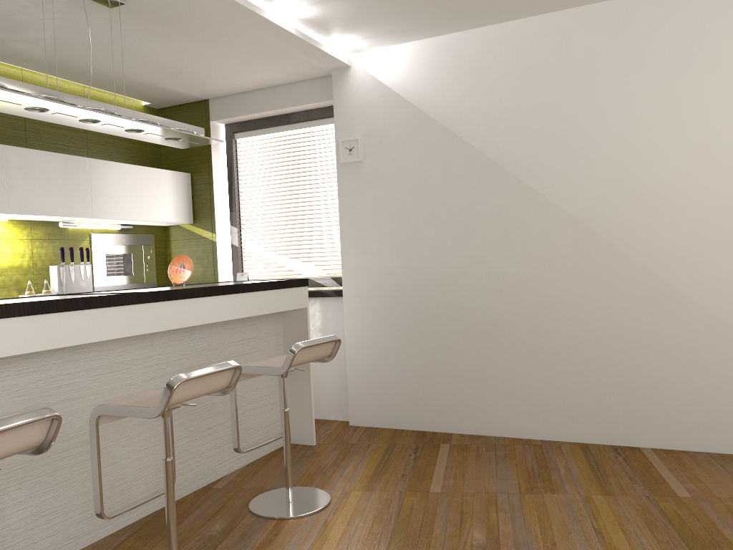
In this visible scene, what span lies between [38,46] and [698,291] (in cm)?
429

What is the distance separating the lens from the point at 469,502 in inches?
125

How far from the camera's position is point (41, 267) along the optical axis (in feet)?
14.8

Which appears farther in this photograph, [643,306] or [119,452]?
[643,306]

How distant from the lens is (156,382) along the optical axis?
330 cm

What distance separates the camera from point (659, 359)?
3.85 metres

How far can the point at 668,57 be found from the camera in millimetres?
3763

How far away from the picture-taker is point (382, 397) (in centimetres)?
466

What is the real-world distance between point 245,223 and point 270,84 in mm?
1201

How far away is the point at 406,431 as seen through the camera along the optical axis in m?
4.54

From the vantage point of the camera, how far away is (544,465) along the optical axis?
144 inches

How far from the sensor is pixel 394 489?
3.40m

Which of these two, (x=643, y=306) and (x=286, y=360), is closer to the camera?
(x=286, y=360)

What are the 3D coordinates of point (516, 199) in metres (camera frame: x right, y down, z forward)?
(0.99, -0.50, 4.18)

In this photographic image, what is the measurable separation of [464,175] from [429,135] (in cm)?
39

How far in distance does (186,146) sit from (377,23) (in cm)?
145

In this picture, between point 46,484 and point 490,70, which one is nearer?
point 46,484

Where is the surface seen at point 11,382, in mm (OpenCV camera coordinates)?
(-1442, 437, 2576)

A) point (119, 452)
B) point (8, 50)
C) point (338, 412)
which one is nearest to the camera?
point (119, 452)

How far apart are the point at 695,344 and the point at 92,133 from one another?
4527 millimetres

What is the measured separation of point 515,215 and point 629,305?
2.97 feet

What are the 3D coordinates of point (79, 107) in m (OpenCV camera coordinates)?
(-1.31, -0.76, 2.89)

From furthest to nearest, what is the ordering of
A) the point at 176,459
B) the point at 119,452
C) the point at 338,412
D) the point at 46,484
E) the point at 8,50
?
the point at 338,412 → the point at 8,50 → the point at 176,459 → the point at 119,452 → the point at 46,484
